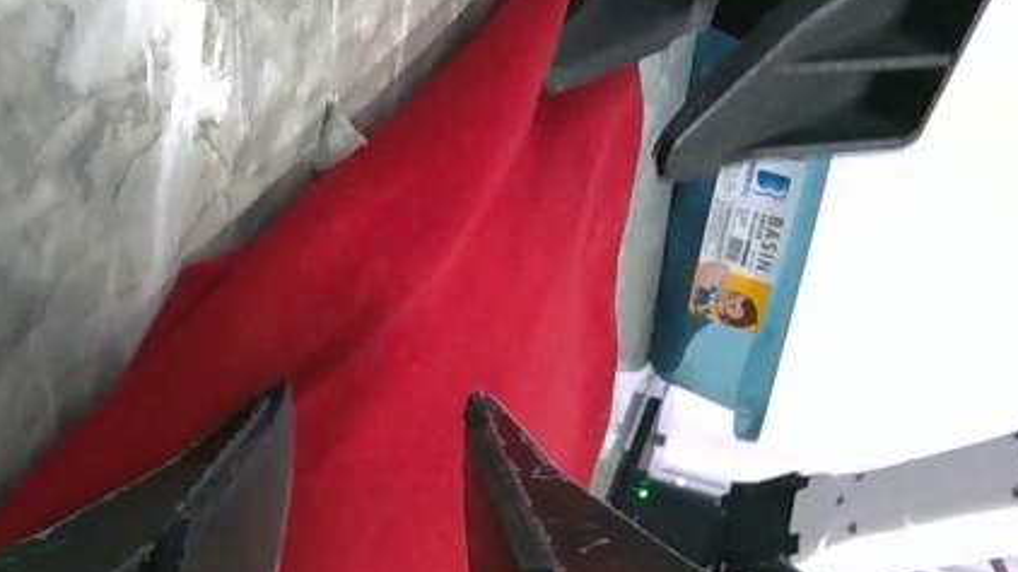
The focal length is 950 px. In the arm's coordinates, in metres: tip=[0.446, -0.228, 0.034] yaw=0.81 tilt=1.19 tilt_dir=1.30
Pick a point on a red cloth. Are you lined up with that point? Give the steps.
Red cloth: at (442, 271)
Where the gripper would land if lowered vertically: (254, 383)
Gap right in the picture: about 0.051 m
Gap up in the picture: about 0.003 m
Picture right, in the arm's axes = (cos(yaw), sin(yaw)) = (cos(0.81), sin(0.81)) = (0.689, 0.724)
Picture up, in the arm's axes = (-sin(yaw), cos(yaw)) = (-0.724, 0.689)
Move = gap right * picture right + gap up * picture up = 0.051 * (0.689, 0.724) + 0.003 * (-0.724, 0.689) = (0.033, 0.039) m
Target = tip + move = (0.446, -0.228) + (0.033, 0.039) = (0.479, -0.189) m
Length of the move = sqrt(0.033^2 + 0.039^2) = 0.051 m
Lined up (within 0.02 m)? 0.051 >= 0.02, so no
